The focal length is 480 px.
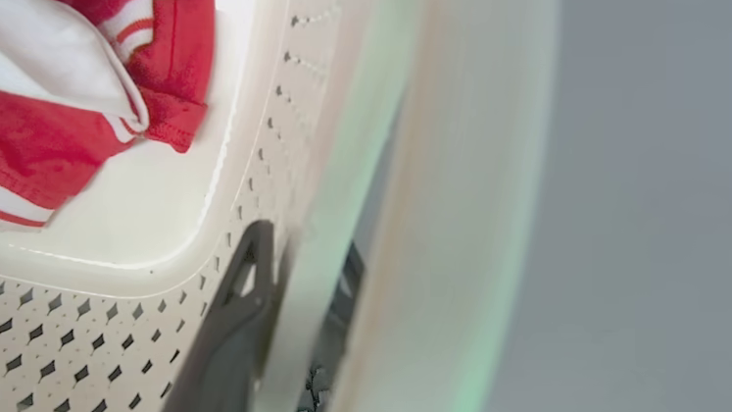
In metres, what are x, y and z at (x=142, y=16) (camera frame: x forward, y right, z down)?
(0.161, -0.078, -0.067)

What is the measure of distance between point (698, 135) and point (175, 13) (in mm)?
227

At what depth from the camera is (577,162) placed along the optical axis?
0.229m

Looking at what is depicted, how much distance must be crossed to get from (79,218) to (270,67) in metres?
0.111

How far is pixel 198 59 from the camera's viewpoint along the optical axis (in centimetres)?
18.6

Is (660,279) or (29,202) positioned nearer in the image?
(29,202)

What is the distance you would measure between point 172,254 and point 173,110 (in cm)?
7.0

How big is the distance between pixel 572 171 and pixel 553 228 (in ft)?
0.089

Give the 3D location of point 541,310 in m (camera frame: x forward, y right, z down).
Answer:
(0.249, 0.083, 0.050)

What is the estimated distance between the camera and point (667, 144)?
23.3 cm

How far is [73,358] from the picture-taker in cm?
18.1

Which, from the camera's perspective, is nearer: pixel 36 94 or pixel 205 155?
pixel 36 94

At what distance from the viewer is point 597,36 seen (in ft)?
0.698

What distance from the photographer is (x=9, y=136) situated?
17.1cm

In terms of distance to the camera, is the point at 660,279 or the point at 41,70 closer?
the point at 41,70

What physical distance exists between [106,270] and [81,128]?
0.234 feet

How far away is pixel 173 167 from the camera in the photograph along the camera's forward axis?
20.2cm

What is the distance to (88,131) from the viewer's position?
178mm

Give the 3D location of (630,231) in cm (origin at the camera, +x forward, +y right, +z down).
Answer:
(24.4, 12.0, 1.2)

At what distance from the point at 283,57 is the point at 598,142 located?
0.462 feet

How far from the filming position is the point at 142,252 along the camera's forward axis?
0.214 meters
